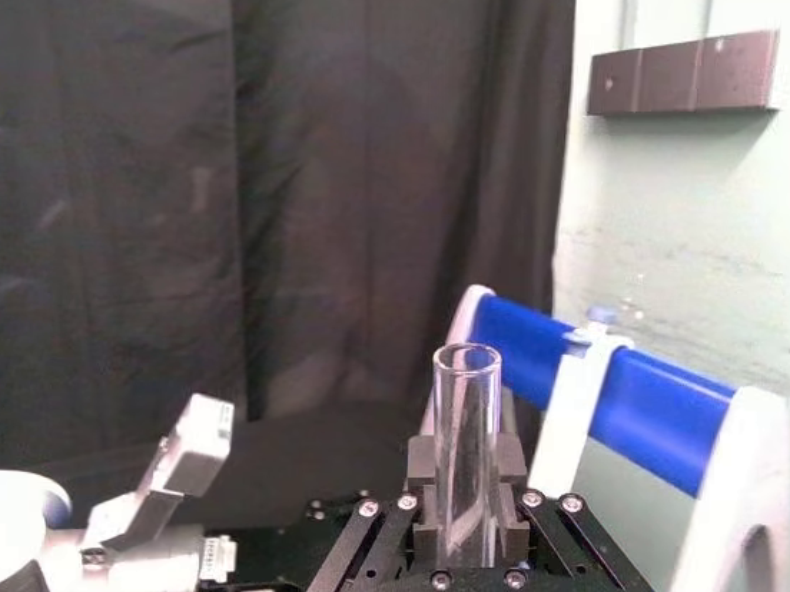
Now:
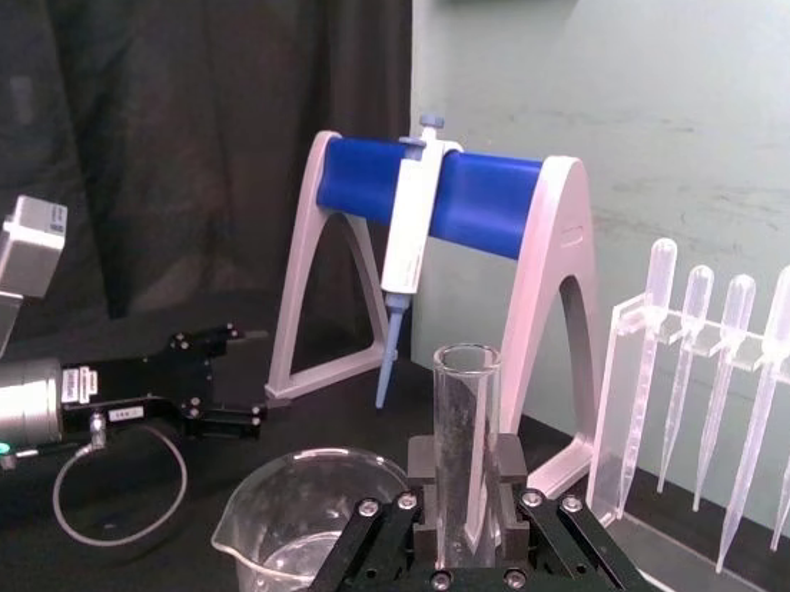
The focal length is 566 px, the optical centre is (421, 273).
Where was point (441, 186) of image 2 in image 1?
[606, 386]
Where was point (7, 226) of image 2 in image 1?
[180, 428]
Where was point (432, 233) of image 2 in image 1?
[593, 434]
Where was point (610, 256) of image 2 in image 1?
hidden
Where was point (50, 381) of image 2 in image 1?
[193, 555]
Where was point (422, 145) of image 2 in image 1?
[588, 344]
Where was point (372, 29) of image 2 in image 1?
[525, 155]
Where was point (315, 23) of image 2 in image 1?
[469, 149]
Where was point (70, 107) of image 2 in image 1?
[241, 228]
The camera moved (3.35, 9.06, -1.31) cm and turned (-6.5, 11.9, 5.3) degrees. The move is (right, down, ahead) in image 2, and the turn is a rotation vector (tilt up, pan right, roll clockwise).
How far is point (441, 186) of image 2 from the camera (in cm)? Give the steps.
In image 1: (606, 386)
Lens distortion: small
Corrected for the turn = (606, 386) rotated by (6.5, -11.9, -5.3) degrees = (487, 306)
Shift in y = 306 − 186 = 120 px
Pixels from centre = 306 − 273 = 33 px
Depth = (focal length × move down − pixels from centre × move ahead) ÷ shift = (566 × 9.06 − 33 × (-1.31)) ÷ 120 = (5127.96 − (-43.23)) ÷ 120 = 5171.19 ÷ 120 = 43.1 cm
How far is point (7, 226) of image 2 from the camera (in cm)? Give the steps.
In image 1: (180, 428)
Lens distortion: small
Corrected for the turn = (180, 428) rotated by (6.5, -11.9, -5.3) degrees = (50, 404)
Shift in y = 404 − 226 = 178 px
Pixels from centre = 404 − 273 = 131 px
Depth = (focal length × move down − pixels from centre × move ahead) ÷ shift = (566 × 9.06 − 131 × (-1.31)) ÷ 178 = (5127.96 − (-171.61)) ÷ 178 = 5299.57 ÷ 178 = 29.8 cm
